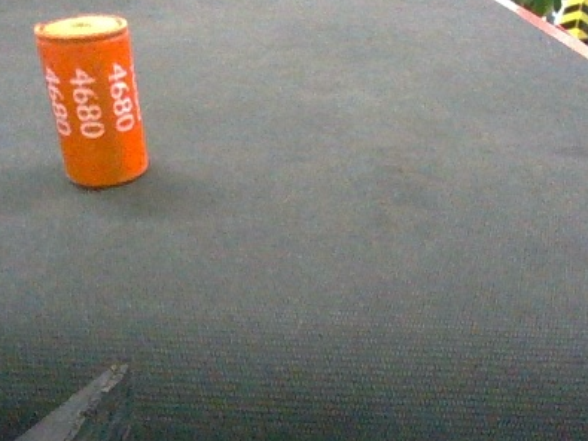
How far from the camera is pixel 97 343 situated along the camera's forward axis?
0.752 feet

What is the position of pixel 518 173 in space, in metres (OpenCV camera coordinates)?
(0.134, -0.028, 0.357)

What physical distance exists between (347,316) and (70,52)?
0.606ft

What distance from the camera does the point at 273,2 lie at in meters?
0.907

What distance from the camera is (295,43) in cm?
66.7

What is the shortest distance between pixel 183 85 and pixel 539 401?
1.280ft

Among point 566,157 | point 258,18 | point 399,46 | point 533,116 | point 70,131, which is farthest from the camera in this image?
point 258,18

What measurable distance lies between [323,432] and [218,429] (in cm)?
4.0

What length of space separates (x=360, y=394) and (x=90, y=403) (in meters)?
0.151

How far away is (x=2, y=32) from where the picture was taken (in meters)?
0.699

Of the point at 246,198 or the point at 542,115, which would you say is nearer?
the point at 246,198

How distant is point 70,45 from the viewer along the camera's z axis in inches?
11.56

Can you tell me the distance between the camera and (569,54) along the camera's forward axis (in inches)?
25.75

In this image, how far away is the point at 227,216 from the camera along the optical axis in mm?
303

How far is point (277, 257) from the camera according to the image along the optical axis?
10.64 inches

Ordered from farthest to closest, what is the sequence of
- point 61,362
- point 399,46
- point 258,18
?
point 258,18 → point 399,46 → point 61,362

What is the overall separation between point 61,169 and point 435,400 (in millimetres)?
251

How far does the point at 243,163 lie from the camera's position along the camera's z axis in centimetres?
36.4

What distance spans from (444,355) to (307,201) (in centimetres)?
12.3

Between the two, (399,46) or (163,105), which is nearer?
(163,105)

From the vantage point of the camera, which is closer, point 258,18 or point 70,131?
point 70,131

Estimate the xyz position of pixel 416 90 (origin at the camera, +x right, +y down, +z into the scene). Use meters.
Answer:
(0.104, -0.111, 0.515)

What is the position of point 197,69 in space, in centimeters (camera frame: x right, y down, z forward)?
(-9.0, -14.0, 56.5)
